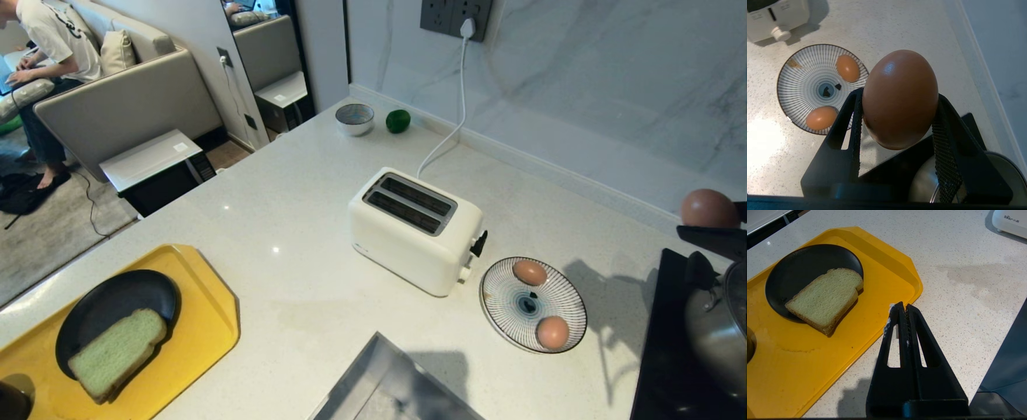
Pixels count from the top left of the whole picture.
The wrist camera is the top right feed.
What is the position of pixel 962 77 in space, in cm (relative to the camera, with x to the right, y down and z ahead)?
(19.0, -6.9, 48.2)

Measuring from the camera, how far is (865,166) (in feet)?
1.269

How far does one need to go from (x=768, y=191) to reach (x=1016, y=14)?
603 millimetres

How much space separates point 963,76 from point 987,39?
0.100 m

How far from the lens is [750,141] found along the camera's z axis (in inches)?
13.42

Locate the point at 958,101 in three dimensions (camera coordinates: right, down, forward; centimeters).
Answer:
(17.6, -0.9, 47.4)

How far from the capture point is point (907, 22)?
447 mm

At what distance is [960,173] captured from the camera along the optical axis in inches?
3.09

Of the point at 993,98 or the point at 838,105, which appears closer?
the point at 838,105

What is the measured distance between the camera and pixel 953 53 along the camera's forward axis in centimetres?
48.1

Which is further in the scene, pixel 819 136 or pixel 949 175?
pixel 819 136

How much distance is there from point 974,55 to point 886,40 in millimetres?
236

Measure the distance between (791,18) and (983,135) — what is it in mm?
492

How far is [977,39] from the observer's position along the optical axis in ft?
1.585

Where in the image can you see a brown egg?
(900, 99)

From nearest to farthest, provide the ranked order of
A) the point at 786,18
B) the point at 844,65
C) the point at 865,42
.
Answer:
the point at 786,18 < the point at 844,65 < the point at 865,42

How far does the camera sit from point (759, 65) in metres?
0.343

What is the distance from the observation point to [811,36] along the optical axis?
0.376 m
